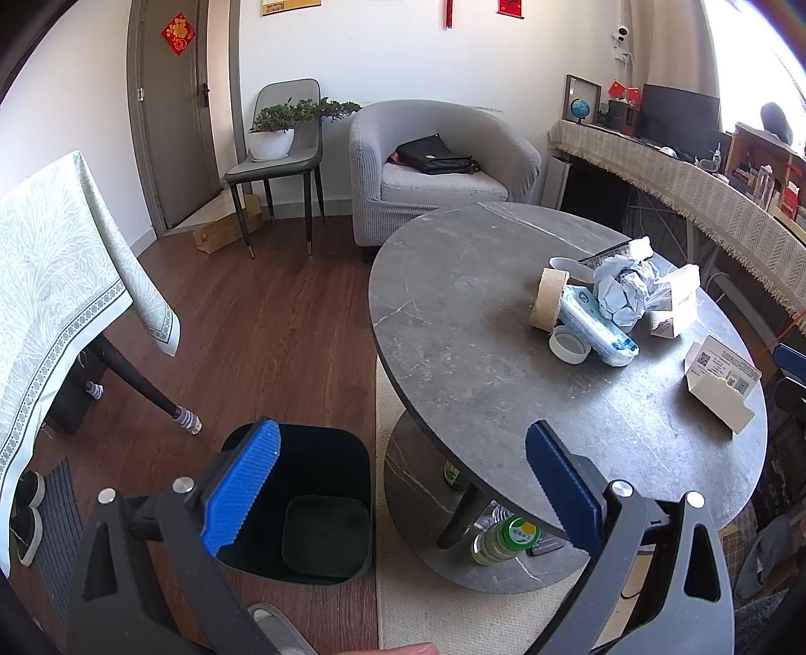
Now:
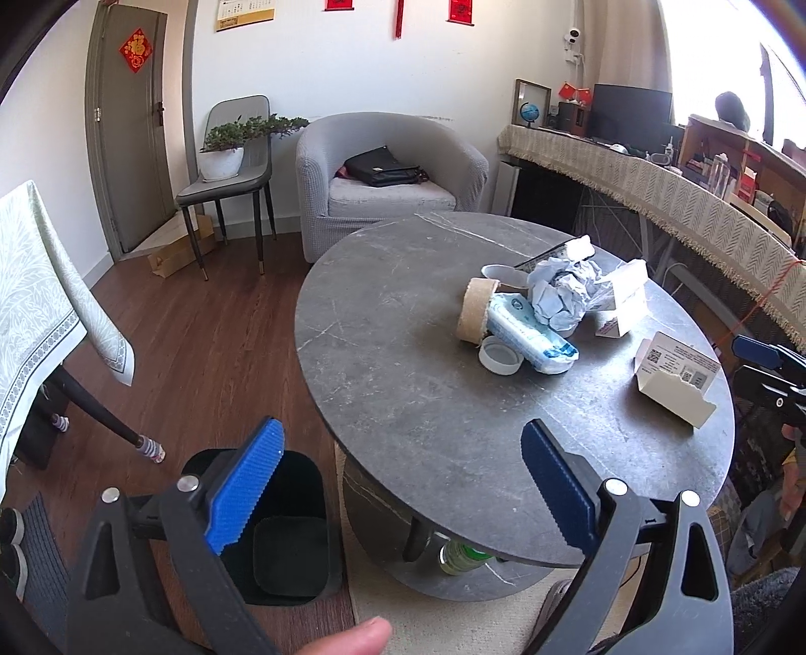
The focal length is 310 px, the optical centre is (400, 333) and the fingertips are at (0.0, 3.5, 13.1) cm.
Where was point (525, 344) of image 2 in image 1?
[595, 335]
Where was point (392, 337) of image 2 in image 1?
[466, 319]
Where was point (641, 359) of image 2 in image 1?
[691, 362]
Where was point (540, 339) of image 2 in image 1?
[606, 332]
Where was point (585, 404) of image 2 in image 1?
[642, 398]
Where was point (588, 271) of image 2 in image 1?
[648, 271]
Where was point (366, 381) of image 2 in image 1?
[443, 359]
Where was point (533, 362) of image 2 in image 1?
[601, 352]
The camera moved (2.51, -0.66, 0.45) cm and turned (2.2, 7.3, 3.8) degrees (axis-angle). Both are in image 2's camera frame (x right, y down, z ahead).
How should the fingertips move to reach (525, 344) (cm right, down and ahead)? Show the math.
Same point in image 1: (595, 335)
Lens distortion: too large to triangulate
Depth ≈ 18.4 cm
Right of the camera ≈ 7.9 cm
Down from the camera ≈ 0.7 cm
From the fingertips = (right, down, depth) - fingertips = (7.9, 0.7, 18.4) - (0.0, 3.5, 13.1) = (7.9, -2.8, 5.3) cm
Between the fingers? no
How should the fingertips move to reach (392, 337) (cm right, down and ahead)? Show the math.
Same point in image 1: (466, 319)
Lens distortion: small
With the camera's turn undone = (466, 319) rotated by (-2.2, -7.3, -3.8) degrees = (425, 328)
Parallax in x = 425 - 392 = 33 px
Pixels from centre = 425 - 400 = 25 px
Depth = (focal length * move right - pixels from centre * move ahead) / parallax = (310 * 2.51 - 25 * 0.45) / 33 = (778.1 - 11.25) / 33 = 766.85 / 33 = 23.2 cm
Right of the camera = (x - centre x) * depth / focal length = (392 - 400) * 23.2 / 310 = -0.6 cm
Down from the camera = (y - centre y) * depth / focal length = (337 - 333) * 23.2 / 310 = 0.3 cm
From the fingertips = (right, down, depth) - fingertips = (-0.6, 0.3, 23.2) - (0.0, 3.5, 13.1) = (-0.6, -3.2, 10.1) cm
Between the fingers? no
